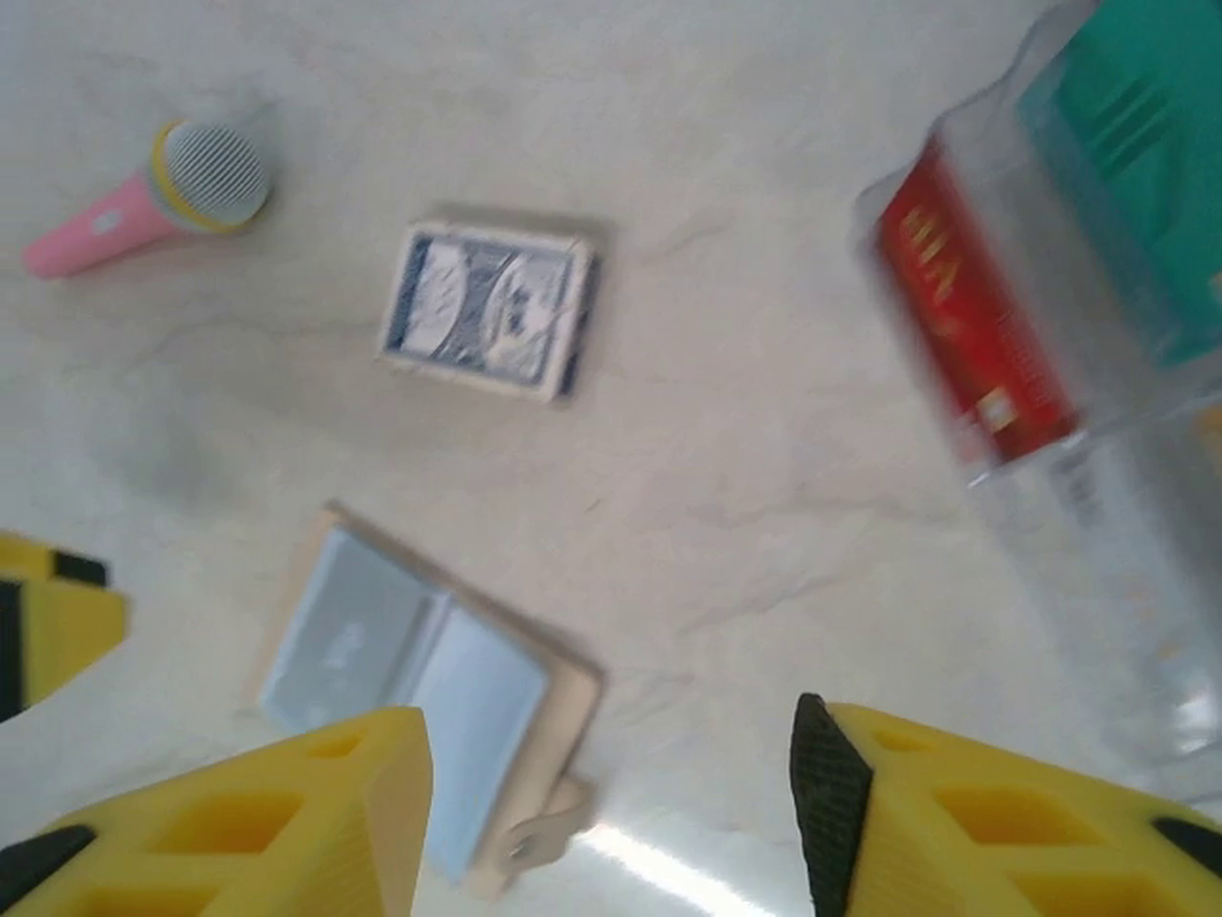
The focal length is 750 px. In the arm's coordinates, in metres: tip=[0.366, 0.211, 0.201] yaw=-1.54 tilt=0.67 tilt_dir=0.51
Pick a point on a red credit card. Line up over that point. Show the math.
Red credit card: pixel (965, 327)
Where the gripper would land: (792, 617)
Gap right in the picture ≈ 0.059 m
Gap up in the picture ≈ 0.090 m
Picture right, in the arm's axes = (cos(yaw), sin(yaw)) = (cos(-1.54), sin(-1.54)) = (0.031, -1.000)
Picture up, in the arm's axes = (-sin(yaw), cos(yaw)) = (1.000, 0.031)
Move = gap right × picture right + gap up × picture up = 0.059 × (0.031, -1.000) + 0.090 × (1.000, 0.031) = (0.092, -0.056) m
Goal = tip + move = (0.366, 0.211) + (0.092, -0.056) = (0.458, 0.155) m
Distance to move = √(0.092² + (-0.056)²) = 0.108 m
Lined up before moving (within 0.02 m)? 0.108 ≥ 0.02, so no
